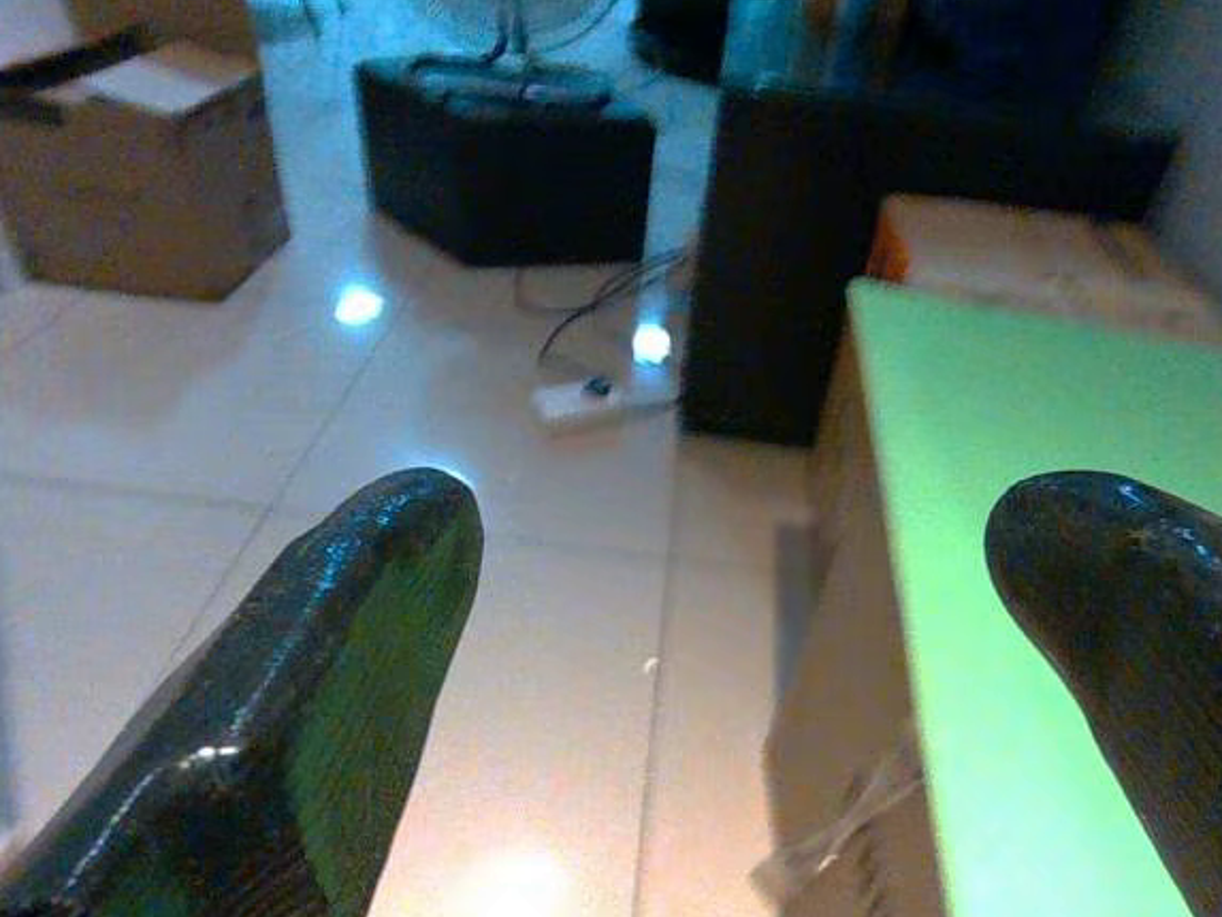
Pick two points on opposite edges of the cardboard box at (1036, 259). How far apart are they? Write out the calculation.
Real span ≈ 33.1 cm
Edges: (876, 232), (1198, 288)
Span in pixels = √((1198 − 876)² + (288 − 232)²) = 327 px
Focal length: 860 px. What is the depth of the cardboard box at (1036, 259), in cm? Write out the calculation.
Depth = focal length × real span / span in pixels = 860 × 33.1 / 327 = 87.1 cm
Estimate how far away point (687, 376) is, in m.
1.188
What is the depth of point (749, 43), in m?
1.036
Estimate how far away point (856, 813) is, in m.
0.512
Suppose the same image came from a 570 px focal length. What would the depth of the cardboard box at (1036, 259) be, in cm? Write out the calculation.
Depth = focal length × real span / span in pixels = 570 × 33.1 / 327 = 57.7 cm
